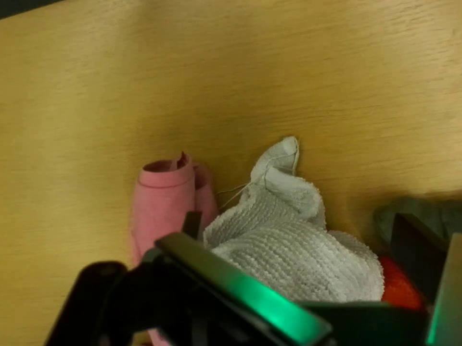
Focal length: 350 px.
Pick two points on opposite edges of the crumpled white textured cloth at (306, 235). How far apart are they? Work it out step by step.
Actual size ≈ 13.2 cm
Edge pixels: (245, 188), (383, 293)
Size in pixels = sqrt((383 - 245)^2 + (293 - 188)^2) = 173 px
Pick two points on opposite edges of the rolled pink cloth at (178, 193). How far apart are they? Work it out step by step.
Actual size ≈ 7.8 cm
Edge pixels: (131, 219), (210, 177)
Size in pixels = sqrt((210 - 131)^2 + (219 - 177)^2) = 89 px
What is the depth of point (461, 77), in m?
0.28
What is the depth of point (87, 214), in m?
0.36
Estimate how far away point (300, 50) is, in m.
0.29
